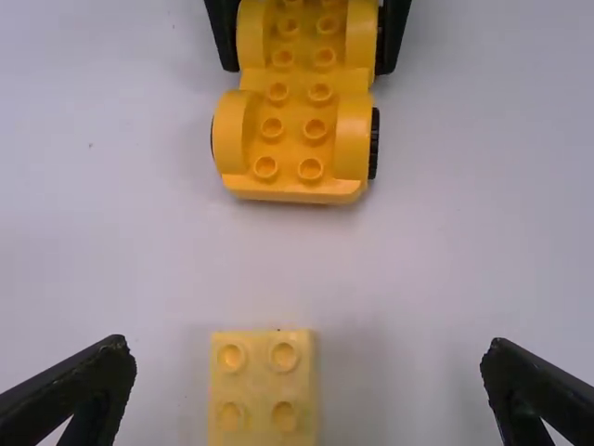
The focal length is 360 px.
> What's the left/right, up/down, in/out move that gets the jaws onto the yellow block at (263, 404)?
Shift 1.3 cm to the left, 2.4 cm down and 0.4 cm forward.
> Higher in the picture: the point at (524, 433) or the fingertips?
The fingertips are higher in the picture.
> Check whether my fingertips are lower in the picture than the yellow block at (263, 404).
No.
